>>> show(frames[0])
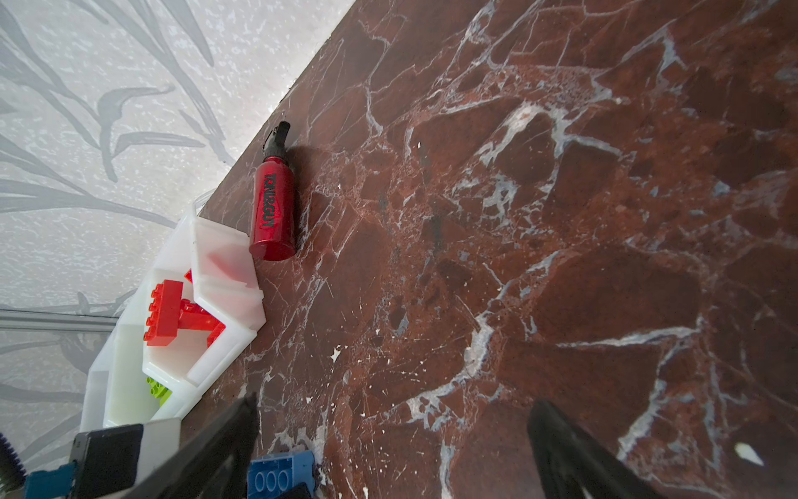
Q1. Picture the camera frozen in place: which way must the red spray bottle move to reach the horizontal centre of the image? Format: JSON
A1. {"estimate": "right"}

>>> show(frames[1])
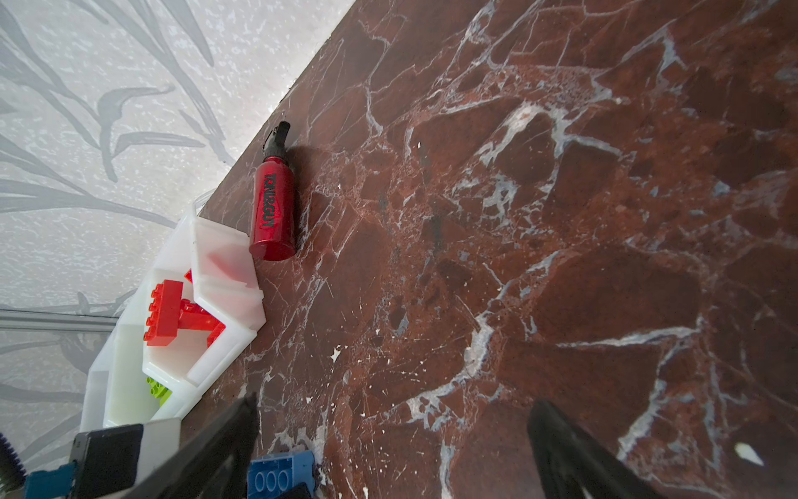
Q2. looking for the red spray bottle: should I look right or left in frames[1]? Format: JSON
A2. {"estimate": "left"}

